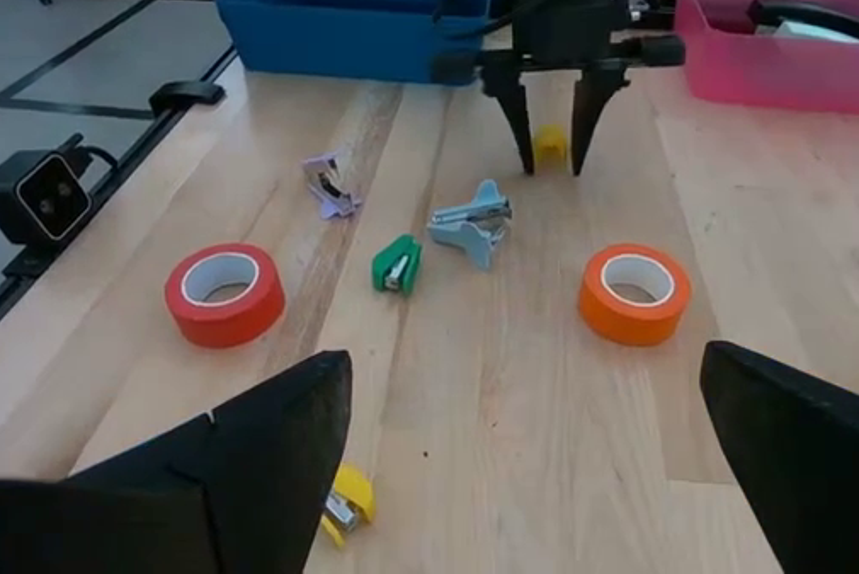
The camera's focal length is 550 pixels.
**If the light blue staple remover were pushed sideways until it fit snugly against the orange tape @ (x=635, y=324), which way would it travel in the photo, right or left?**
right

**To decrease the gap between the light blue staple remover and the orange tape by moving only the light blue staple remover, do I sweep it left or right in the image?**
right

